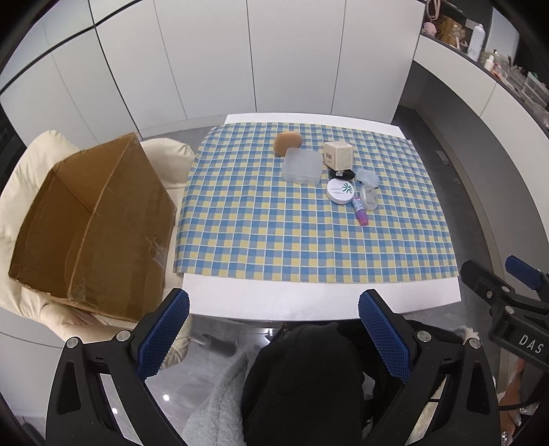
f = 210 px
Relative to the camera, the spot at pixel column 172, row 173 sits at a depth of 454 mm.
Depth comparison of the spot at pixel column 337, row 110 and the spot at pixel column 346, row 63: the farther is the spot at pixel column 337, row 110.
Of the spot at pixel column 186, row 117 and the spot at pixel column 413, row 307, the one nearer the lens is the spot at pixel column 413, row 307.
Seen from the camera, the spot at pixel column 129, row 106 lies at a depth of 999 mm.
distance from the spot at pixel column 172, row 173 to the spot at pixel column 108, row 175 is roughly 161 mm
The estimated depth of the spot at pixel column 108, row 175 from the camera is 333 mm.
